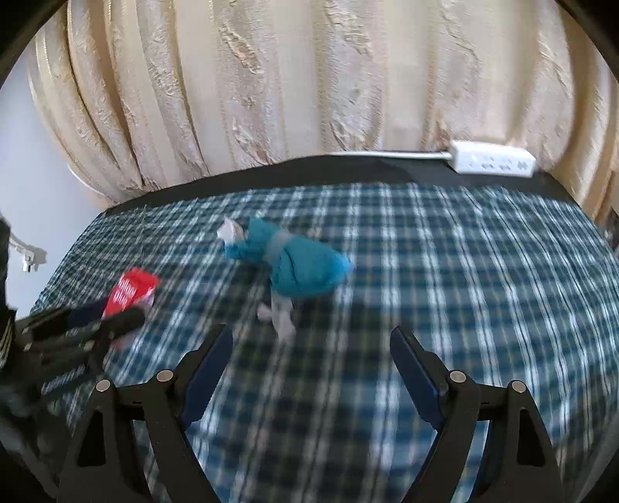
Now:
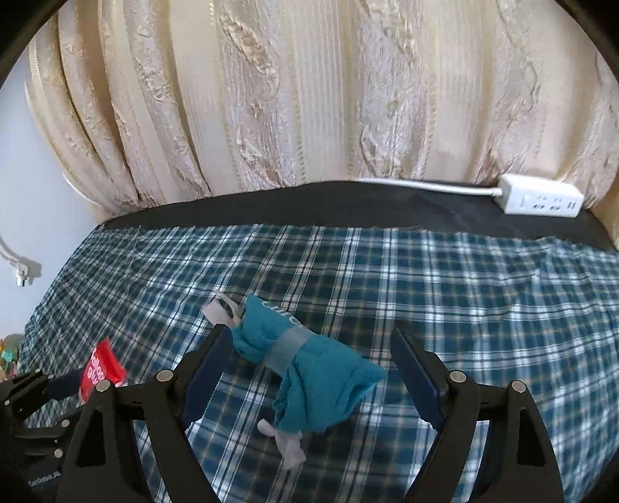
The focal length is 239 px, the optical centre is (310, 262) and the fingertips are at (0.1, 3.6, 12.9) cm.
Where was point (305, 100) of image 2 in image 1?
[287, 92]
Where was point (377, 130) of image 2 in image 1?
[343, 113]
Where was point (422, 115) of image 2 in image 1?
[379, 99]
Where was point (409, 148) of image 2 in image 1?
[371, 126]
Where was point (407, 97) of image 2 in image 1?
[366, 86]
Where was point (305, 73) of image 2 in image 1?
[287, 72]
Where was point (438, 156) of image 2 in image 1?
[394, 130]
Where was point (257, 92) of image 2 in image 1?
[250, 88]
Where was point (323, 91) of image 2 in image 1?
[300, 86]
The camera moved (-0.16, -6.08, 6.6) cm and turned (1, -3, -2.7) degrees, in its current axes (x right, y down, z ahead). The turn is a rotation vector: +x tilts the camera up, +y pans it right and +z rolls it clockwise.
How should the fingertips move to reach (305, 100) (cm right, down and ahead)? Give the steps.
In image 1: (287, 92)
Lens distortion: too large to triangulate
Depth ~ 22.8 cm
Right of the camera ~ -0.5 cm
Down from the camera ~ -18.7 cm
Offset = (right, down, depth) - fingertips = (-0.5, -18.7, 22.8) - (0.1, 3.6, 12.9) = (-0.6, -22.3, 9.9) cm
Between the fingers? no
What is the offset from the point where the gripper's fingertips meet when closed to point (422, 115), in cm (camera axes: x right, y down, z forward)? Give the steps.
In image 1: (379, 99)
Lens distortion: too large to triangulate
Depth ~ 21.1 cm
Right of the camera ~ 12.7 cm
Down from the camera ~ -16.7 cm
Offset = (right, down, depth) - fingertips = (12.7, -16.7, 21.1) - (0.1, 3.6, 12.9) = (12.6, -20.3, 8.2) cm
Between the fingers? no
